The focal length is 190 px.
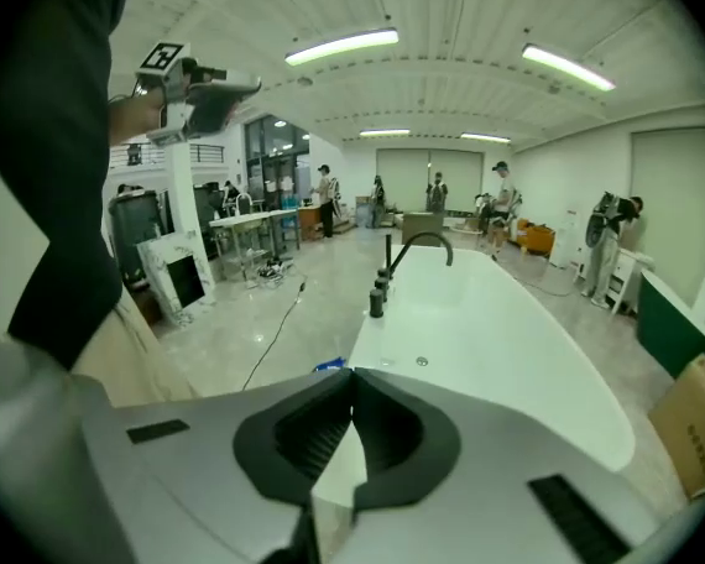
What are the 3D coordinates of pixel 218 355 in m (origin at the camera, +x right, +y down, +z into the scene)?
(-0.963, 0.536, 1.127)

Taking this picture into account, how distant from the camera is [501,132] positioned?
3.04 meters

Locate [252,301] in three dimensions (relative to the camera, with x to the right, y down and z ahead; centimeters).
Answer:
(-103.3, 20.4, 180.0)

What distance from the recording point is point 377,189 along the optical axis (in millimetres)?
5183

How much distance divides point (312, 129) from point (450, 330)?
5232 mm

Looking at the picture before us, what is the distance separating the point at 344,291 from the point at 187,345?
154.9 centimetres

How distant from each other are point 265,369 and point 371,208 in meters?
5.30

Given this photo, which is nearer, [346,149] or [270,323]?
[270,323]

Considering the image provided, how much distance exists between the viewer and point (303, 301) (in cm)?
182.2

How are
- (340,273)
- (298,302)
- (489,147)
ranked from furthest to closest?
1. (489,147)
2. (340,273)
3. (298,302)

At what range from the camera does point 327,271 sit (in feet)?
8.21

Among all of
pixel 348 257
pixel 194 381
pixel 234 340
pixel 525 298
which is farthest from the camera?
pixel 348 257

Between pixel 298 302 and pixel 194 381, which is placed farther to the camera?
pixel 298 302

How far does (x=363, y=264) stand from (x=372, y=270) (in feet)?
0.92

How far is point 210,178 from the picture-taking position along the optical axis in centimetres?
642.6

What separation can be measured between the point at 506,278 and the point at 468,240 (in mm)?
2578

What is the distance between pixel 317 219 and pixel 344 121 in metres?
2.56

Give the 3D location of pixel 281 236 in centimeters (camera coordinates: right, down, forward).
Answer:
(-136.8, -86.4, 339.4)

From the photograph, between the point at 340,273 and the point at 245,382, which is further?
the point at 340,273

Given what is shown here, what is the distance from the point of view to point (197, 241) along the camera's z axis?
56.01 inches

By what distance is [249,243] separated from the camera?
9.179ft

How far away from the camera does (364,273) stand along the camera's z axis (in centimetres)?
242.2

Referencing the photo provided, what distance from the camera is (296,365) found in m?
1.12
